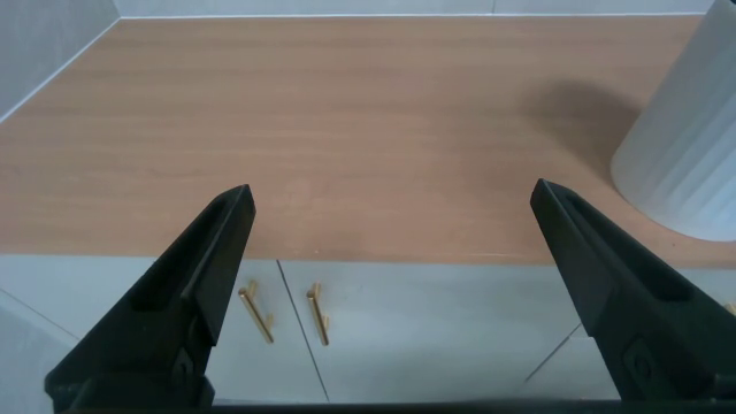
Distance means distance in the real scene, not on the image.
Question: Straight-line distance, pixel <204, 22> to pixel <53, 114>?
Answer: ~36.3 centimeters

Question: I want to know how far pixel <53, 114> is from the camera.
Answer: Estimated at 57.0 centimeters.

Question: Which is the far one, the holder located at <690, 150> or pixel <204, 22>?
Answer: Pixel <204, 22>.

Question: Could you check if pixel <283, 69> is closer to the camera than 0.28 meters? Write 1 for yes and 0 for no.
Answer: 0

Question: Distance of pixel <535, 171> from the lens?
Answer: Looks like 48.1 centimeters.

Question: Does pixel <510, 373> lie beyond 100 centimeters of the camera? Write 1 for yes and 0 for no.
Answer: 0

